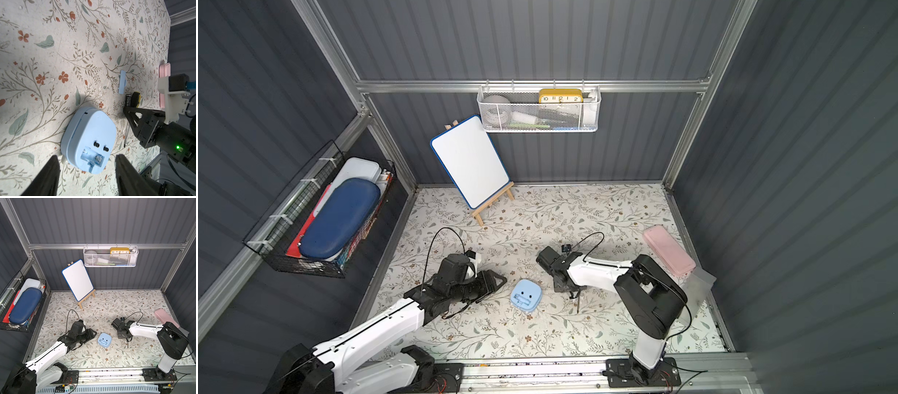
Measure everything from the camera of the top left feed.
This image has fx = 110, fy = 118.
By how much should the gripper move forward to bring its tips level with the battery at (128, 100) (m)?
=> 0.199 m
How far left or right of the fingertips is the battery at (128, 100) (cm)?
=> 11.4 cm right
